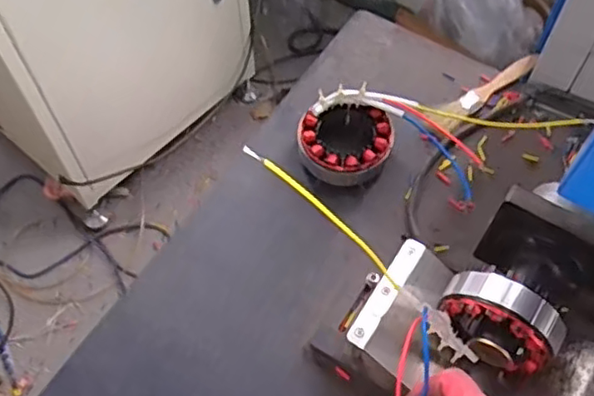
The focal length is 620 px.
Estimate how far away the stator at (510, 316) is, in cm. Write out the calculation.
Endpoints: (447, 286), (554, 358)
Physical size ≈ 9.3 cm
Size in the image = √((554 − 447)² + (358 − 286)²) = 129 px
Distance from the camera = focal length × physical size / size in the image = 620 × 9.3 / 129 = 44.7 cm
